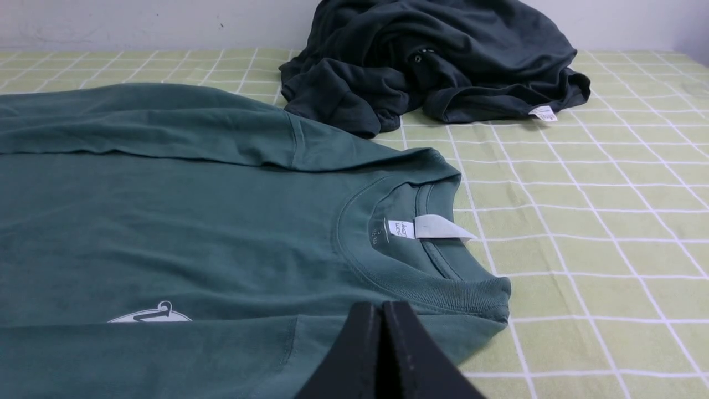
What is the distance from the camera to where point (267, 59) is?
27.51 inches

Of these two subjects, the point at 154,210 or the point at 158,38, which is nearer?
the point at 154,210

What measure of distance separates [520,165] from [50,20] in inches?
26.45

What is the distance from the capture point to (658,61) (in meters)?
0.707

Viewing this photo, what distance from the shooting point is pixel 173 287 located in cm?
32.8

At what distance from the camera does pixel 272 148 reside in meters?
0.467

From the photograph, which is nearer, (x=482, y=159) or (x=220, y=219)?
(x=220, y=219)

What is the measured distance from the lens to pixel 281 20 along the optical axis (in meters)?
0.725

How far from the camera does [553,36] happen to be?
0.589 metres

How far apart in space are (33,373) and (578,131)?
0.506 metres

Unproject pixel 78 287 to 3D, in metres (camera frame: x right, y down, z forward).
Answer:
(-0.186, 0.051, 0.328)

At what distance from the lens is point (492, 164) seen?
1.538 feet

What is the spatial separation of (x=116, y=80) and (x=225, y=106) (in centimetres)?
22.4

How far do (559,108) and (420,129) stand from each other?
0.156m

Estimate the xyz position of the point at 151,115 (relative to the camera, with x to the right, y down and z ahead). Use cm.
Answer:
(-21.1, -9.2, 49.8)

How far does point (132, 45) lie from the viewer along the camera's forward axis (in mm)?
734

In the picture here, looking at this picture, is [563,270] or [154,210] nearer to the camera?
[563,270]

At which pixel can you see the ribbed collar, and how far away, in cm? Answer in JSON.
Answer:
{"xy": [427, 288], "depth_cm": 32.8}
